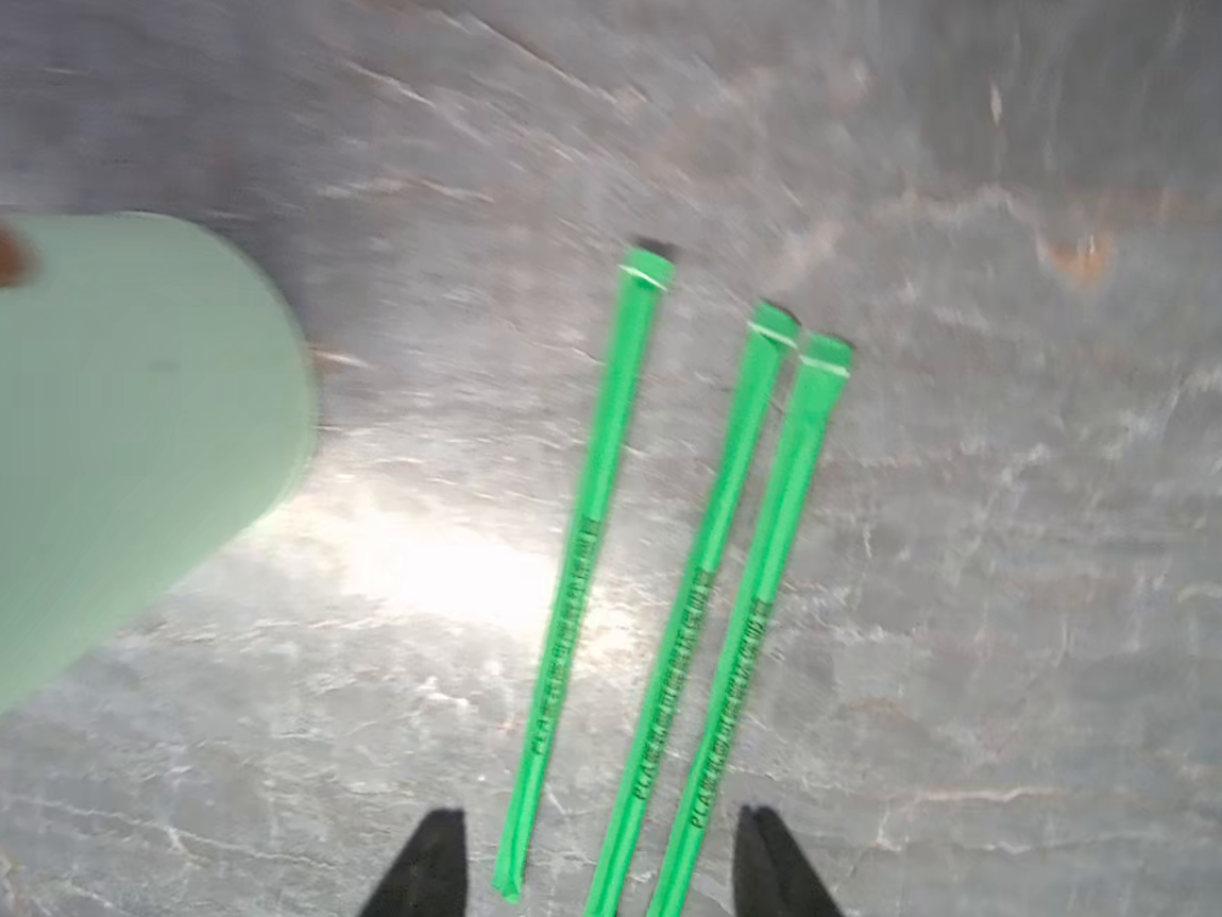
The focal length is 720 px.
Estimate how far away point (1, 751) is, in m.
0.295
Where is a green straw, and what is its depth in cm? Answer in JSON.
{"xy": [648, 274], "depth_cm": 21.3}
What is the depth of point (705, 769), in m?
0.259
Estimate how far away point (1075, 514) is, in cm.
22.3
